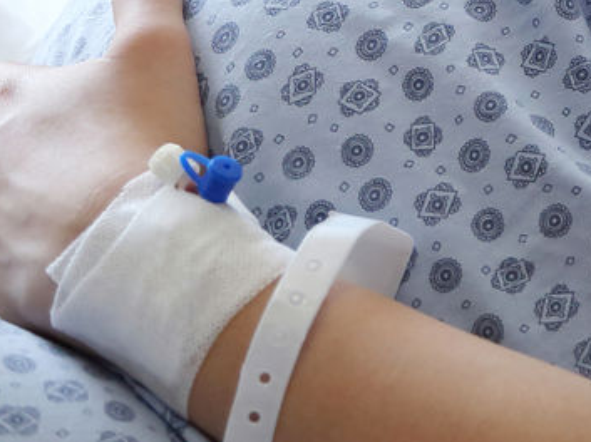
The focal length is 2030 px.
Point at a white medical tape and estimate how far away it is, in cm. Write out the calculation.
Pixel: (161, 282)
Edge pixels: (76, 339), (255, 220)
Size in the image = √((255 - 76)² + (339 - 220)²) = 215 px
Physical size ≈ 7.0 cm
Distance from the camera = focal length · physical size / size in the image = 2030 · 7.0 / 215 = 66.1 cm
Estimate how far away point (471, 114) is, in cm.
71.8
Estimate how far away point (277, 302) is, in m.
0.656
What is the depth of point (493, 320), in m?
0.698
